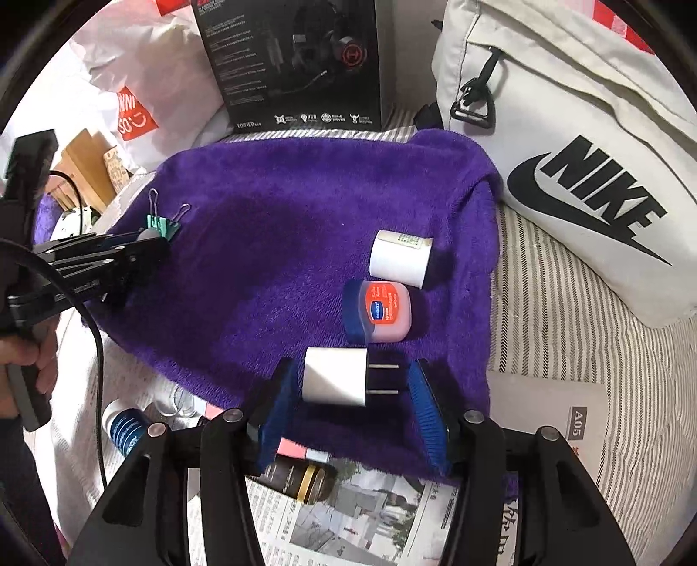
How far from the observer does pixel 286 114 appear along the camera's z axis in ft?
0.882

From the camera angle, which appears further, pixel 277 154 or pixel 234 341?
pixel 277 154

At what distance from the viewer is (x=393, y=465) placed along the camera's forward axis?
0.290 feet

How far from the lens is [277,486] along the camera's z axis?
4.31 inches

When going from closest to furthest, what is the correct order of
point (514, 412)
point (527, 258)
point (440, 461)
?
point (440, 461)
point (514, 412)
point (527, 258)

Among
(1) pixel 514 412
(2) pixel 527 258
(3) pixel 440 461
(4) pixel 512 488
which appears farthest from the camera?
(2) pixel 527 258

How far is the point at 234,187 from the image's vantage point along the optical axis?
23.0 centimetres

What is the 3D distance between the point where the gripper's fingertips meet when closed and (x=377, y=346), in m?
0.021

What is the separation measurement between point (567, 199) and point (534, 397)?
5.27 inches

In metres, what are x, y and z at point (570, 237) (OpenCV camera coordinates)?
(0.163, -0.045, 0.152)

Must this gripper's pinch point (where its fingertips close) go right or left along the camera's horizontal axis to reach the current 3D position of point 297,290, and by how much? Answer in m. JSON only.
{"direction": "left", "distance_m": 0.037}

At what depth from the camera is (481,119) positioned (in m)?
0.145

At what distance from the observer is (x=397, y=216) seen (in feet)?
0.615

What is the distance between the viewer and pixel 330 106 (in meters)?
0.249

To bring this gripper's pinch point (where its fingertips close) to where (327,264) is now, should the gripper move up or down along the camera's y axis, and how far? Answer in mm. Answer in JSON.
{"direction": "up", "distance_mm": 58}

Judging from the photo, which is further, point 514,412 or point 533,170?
point 533,170

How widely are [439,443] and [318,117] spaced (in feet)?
1.080

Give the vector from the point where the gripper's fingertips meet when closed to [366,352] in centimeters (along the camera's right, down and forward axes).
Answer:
(0.4, -1.2, -1.0)

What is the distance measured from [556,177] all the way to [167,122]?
41.4cm

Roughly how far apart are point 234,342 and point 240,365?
0.016m

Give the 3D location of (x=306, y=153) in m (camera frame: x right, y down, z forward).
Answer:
(-0.042, -0.125, 0.208)

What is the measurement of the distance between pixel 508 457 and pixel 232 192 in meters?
0.278

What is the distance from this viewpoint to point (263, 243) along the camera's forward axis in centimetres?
19.0

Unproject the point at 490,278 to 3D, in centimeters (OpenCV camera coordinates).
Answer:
(6.9, -0.9, 12.5)

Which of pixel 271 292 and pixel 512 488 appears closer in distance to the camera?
pixel 512 488

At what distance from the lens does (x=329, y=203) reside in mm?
202

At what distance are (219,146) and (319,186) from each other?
130 millimetres
